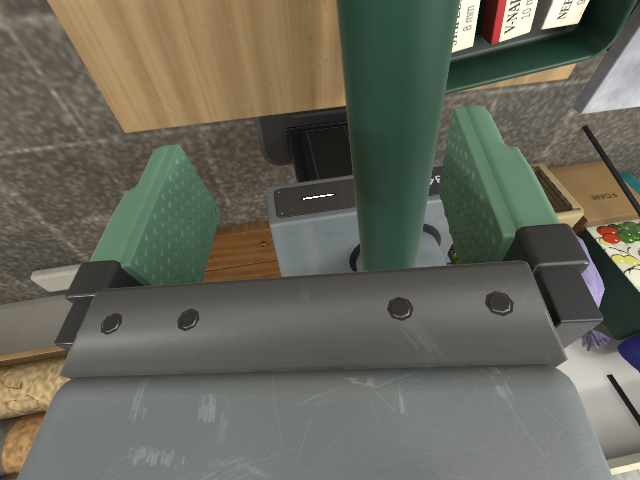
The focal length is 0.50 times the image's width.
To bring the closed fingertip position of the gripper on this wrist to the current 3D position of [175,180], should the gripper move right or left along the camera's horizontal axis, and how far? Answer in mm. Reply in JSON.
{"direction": "left", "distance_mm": 50}

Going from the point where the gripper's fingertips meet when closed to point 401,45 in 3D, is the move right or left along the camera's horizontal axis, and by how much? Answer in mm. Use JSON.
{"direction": "right", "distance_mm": 29}

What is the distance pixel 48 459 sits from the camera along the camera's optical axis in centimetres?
5.6

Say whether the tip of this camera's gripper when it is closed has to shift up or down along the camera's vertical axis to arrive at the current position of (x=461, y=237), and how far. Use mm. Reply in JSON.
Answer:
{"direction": "down", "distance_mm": 27}

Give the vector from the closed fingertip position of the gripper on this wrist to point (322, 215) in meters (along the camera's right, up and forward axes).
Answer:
(0.004, 0.006, 0.331)

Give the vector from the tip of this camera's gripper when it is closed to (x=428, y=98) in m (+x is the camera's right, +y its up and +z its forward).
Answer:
(0.044, 0.028, 0.003)

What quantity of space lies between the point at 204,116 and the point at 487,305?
0.49 meters

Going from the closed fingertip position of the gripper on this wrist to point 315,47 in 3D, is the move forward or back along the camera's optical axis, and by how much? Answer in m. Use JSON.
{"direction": "forward", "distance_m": 0.291}

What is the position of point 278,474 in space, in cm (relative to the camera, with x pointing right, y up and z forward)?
(-0.6, -3.6, 5.0)

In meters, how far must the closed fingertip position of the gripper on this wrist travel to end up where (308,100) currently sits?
0.39

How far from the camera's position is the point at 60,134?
1199mm

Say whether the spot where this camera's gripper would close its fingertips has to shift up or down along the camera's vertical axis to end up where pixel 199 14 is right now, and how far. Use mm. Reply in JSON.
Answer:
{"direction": "up", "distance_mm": 225}

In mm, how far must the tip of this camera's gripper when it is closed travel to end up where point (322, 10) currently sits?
355

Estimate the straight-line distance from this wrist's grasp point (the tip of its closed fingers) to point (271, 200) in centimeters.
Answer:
35.9

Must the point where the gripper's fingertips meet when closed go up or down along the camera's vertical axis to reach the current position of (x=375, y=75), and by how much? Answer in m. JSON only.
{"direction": "up", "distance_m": 0.033}

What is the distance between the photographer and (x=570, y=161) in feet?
5.93

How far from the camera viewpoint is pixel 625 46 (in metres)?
0.48

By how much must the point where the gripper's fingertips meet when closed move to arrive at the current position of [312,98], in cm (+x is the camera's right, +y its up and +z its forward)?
(-1.0, 17.5, 34.5)

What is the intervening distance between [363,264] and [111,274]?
192 millimetres

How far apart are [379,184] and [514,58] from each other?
0.41 m
